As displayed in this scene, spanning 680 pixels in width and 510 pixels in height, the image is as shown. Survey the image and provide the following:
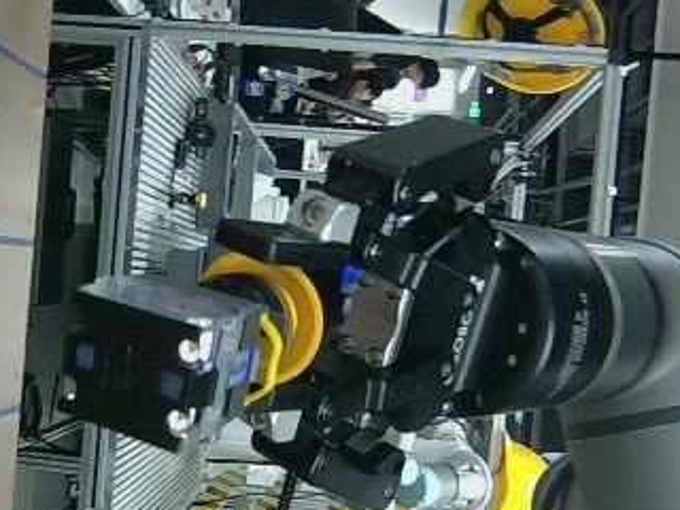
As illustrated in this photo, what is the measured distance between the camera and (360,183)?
0.308 meters

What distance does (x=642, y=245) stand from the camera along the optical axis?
48.4 cm

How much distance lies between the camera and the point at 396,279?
310 mm

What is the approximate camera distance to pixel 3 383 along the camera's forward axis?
130.4cm

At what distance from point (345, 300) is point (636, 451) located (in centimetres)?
20.0

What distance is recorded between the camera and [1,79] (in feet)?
3.968

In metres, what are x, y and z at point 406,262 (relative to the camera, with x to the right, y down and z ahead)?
(0.021, 0.002, 0.312)

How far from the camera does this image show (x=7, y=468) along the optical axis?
1.346m

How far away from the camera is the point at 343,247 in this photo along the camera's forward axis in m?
0.305

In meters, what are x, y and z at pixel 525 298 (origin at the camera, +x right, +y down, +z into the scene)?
(0.066, 0.016, 0.361)

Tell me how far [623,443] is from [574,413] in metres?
0.024

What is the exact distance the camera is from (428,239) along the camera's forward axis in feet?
1.070

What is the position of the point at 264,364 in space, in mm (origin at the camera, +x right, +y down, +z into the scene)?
(-22, 32, 285)

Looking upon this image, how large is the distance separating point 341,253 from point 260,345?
0.144ft

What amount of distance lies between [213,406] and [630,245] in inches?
10.92

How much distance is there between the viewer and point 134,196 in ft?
6.010

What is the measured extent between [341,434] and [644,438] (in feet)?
0.558
